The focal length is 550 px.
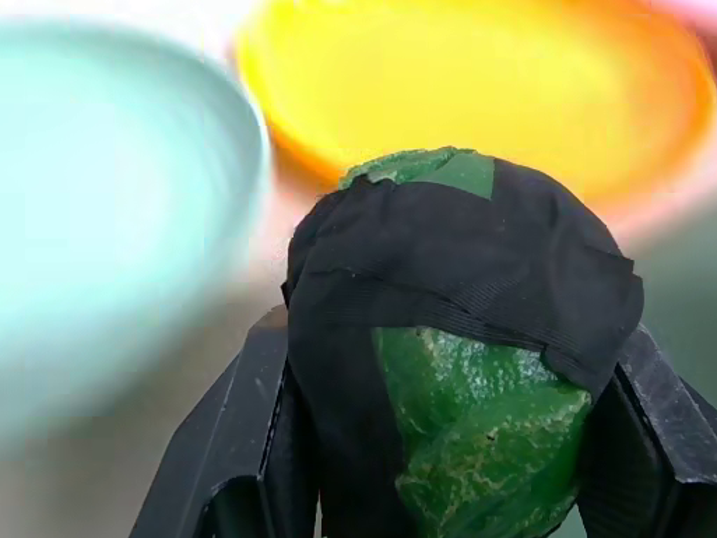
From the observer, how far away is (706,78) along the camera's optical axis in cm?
22.0

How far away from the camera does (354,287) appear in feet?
0.215

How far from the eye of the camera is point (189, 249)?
0.175 metres

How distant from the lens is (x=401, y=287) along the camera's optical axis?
64mm

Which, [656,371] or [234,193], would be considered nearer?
[656,371]

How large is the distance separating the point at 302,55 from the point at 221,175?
83 mm

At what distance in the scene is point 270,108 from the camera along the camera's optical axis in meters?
0.208

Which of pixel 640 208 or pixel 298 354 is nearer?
pixel 298 354

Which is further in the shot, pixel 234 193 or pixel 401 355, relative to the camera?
pixel 234 193

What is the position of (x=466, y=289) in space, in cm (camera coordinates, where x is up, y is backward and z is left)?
(-0.2, -6.3, -1.2)

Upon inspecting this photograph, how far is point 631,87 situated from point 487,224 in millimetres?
212

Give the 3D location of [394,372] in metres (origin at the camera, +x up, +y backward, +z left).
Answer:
(-0.012, -0.062, -0.004)

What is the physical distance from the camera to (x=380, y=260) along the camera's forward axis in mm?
66

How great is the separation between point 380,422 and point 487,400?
1.2 cm

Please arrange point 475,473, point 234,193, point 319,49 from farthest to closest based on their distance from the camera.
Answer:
point 319,49 > point 234,193 > point 475,473

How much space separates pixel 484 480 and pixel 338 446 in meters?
0.018

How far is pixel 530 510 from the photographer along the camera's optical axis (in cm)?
6.6

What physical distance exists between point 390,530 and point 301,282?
32mm

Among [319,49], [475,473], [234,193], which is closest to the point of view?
[475,473]

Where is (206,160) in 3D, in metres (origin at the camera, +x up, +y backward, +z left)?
(0.039, -0.201, 0.055)

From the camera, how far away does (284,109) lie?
21.3 centimetres

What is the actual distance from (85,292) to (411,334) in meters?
0.136

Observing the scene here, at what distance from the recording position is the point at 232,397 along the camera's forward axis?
7.0 centimetres
